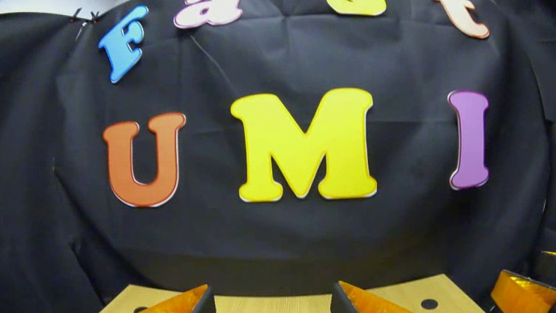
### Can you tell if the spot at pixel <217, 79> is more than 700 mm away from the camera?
No

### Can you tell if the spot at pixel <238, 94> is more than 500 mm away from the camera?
No

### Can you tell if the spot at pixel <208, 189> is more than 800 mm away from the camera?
No

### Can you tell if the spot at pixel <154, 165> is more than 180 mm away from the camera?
Yes

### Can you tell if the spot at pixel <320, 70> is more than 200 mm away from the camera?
Yes

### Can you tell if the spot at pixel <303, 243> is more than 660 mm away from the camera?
No

